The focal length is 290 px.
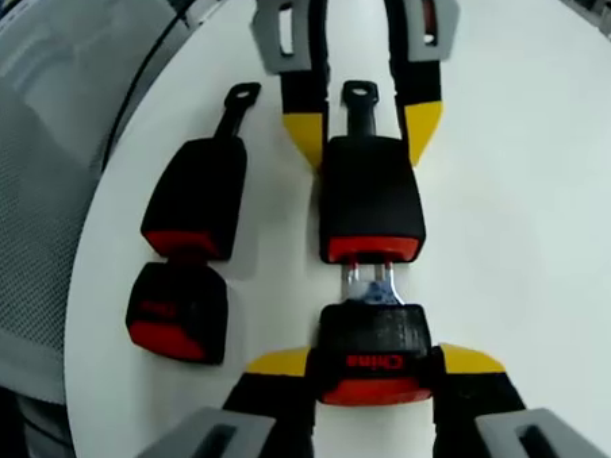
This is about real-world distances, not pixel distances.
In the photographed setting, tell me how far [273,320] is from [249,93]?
17.3 centimetres

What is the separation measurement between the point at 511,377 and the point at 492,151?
161 millimetres

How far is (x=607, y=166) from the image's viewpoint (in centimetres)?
16.5

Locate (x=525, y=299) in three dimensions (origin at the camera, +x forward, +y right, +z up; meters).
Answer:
(0.129, 0.126, -0.044)

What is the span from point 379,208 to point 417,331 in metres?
0.059

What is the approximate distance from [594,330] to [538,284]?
0.209 ft

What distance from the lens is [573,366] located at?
103 millimetres

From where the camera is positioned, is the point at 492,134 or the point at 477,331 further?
the point at 492,134

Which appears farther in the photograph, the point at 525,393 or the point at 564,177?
the point at 564,177

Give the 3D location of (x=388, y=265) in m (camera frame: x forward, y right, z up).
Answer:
(0.140, 0.042, -0.019)

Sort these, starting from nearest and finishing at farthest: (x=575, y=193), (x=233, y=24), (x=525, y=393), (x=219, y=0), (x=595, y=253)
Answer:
(x=525, y=393), (x=595, y=253), (x=575, y=193), (x=233, y=24), (x=219, y=0)

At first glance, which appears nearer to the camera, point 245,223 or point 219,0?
point 245,223

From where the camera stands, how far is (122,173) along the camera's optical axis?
0.198m

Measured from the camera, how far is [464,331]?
0.127 meters

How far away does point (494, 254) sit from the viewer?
143 millimetres

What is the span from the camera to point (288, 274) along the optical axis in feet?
0.496

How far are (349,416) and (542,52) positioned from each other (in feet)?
1.716

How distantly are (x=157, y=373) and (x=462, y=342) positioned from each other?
169 mm

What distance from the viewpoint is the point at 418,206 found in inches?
5.12

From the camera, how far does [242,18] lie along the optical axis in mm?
309

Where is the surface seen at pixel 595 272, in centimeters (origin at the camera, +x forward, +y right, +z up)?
(12.6, 20.6, -3.5)

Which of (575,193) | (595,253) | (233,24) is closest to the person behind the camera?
(595,253)

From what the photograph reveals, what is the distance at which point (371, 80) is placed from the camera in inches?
8.65
